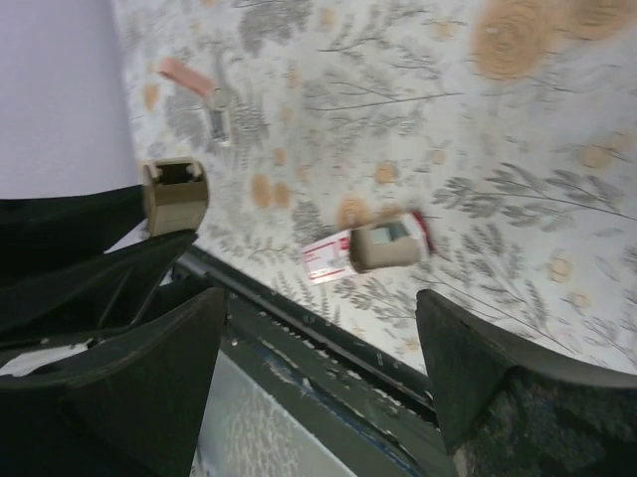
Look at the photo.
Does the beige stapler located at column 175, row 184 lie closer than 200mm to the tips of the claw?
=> Yes.
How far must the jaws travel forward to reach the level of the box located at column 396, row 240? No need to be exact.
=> 107mm.
